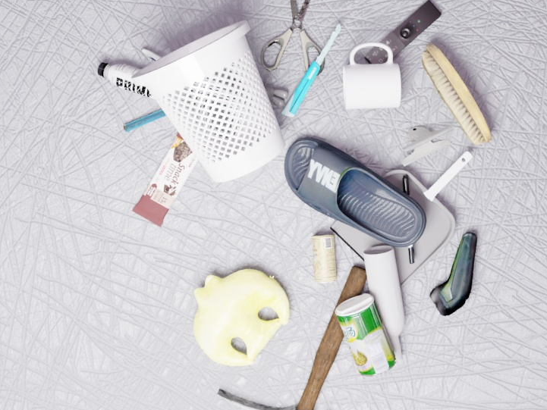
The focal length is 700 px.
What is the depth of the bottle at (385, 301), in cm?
117.7
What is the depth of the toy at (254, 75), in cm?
117.7
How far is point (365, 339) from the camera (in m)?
1.107
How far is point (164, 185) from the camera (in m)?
1.173
